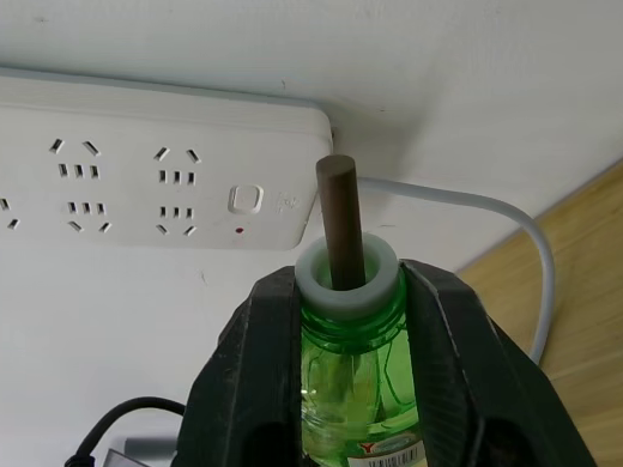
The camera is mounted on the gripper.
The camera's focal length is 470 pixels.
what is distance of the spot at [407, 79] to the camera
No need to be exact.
about 22 centimetres

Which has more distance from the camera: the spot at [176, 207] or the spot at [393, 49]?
the spot at [176, 207]

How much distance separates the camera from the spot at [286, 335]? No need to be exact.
about 7 centimetres

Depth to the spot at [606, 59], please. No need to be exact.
about 22 centimetres

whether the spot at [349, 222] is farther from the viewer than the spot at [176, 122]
no

